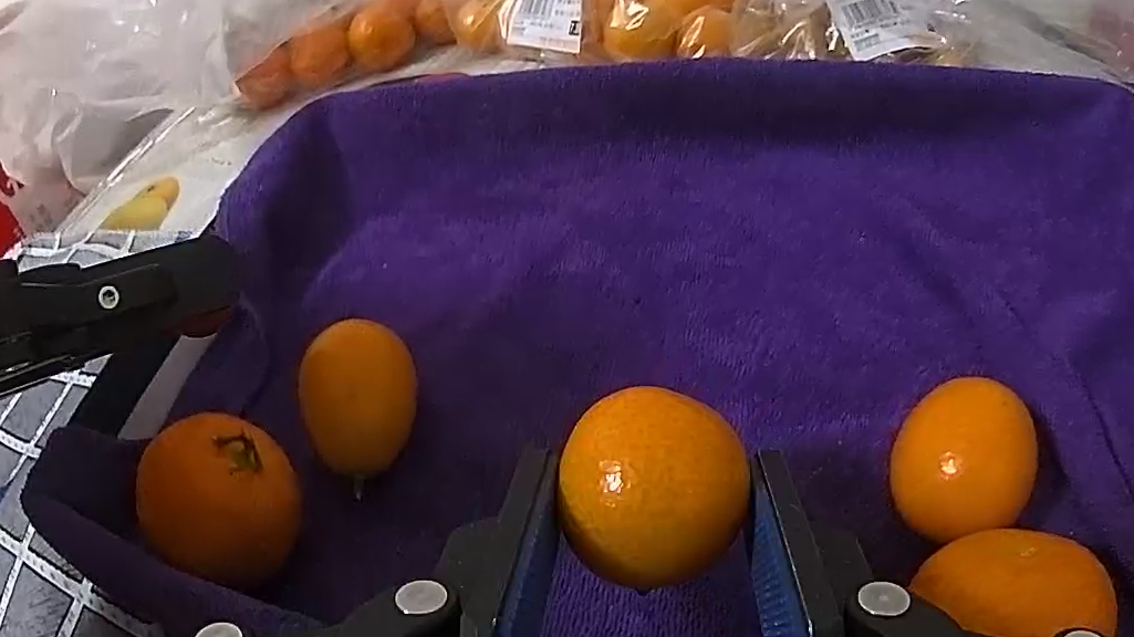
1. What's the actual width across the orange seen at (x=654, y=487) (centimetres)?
3.2 cm
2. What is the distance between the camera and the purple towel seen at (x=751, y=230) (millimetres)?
211 mm
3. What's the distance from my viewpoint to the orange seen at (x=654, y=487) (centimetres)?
10.1 cm
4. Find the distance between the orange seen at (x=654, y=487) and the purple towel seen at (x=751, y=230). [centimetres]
12.5 cm
